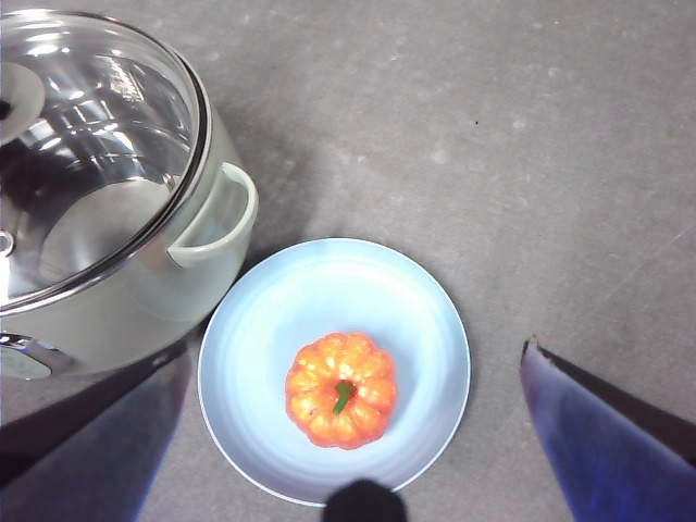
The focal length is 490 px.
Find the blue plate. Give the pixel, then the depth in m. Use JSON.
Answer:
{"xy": [272, 314], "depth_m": 0.399}

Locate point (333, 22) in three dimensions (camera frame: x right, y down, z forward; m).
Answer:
(-0.027, -0.269, 0.557)

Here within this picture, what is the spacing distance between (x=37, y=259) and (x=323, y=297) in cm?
24.3

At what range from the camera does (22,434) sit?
0.077m

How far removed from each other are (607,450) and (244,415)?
1.049 ft

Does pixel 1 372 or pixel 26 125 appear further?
pixel 1 372

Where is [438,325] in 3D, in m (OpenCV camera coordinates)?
(0.064, 0.052, 0.385)

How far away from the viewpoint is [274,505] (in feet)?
1.124

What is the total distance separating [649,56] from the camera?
518 mm

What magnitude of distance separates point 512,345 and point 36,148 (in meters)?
0.412

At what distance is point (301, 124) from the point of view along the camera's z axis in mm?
492

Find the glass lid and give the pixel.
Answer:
(98, 120)

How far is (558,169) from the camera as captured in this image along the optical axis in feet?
1.504

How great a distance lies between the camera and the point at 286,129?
1.605 feet

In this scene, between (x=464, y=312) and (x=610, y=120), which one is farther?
(x=610, y=120)

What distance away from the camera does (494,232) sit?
0.432 metres

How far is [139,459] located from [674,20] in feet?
2.203

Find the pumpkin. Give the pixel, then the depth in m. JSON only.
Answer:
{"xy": [340, 389], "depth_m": 0.319}

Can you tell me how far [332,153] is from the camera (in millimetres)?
475

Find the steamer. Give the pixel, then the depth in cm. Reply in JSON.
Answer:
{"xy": [164, 293], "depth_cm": 31.8}

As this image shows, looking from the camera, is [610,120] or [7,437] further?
[610,120]
